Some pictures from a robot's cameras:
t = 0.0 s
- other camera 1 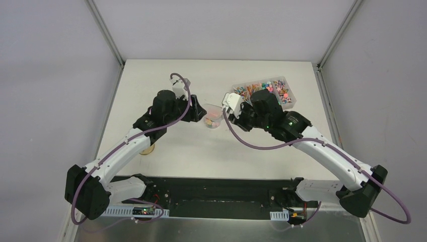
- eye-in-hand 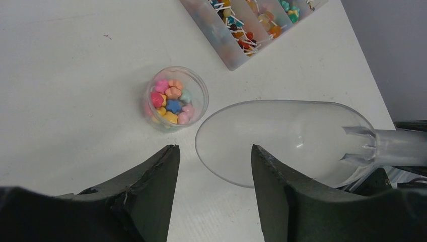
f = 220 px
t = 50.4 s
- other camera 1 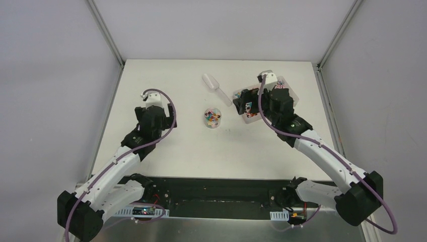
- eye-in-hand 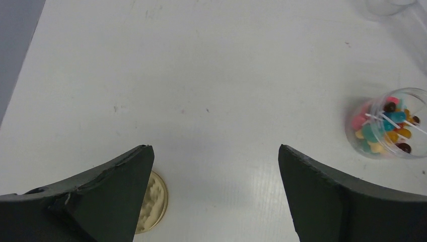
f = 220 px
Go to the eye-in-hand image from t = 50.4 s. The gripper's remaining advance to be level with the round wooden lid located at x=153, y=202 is 23 mm.
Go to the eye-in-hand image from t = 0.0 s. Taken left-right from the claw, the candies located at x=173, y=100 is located 64 mm to the left.
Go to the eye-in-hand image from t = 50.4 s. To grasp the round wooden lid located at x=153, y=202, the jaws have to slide left.
